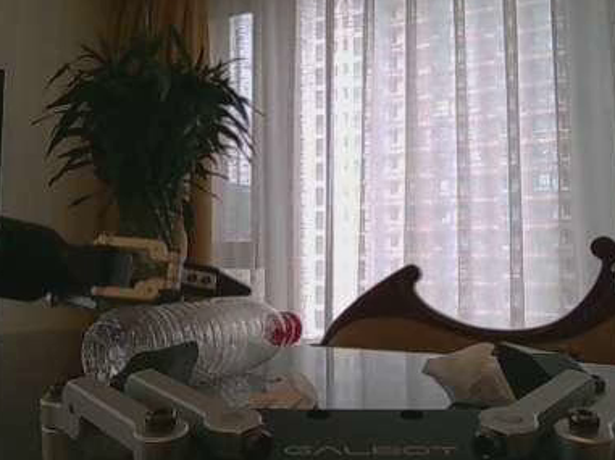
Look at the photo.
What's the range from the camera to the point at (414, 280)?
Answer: It's about 75.2 inches away.
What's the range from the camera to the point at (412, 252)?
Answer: It's about 98.0 inches away.
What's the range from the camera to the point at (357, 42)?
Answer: It's about 104.5 inches away.
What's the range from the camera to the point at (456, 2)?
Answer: It's about 97.1 inches away.
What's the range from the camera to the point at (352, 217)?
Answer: It's about 102.9 inches away.
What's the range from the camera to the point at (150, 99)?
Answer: It's about 80.8 inches away.
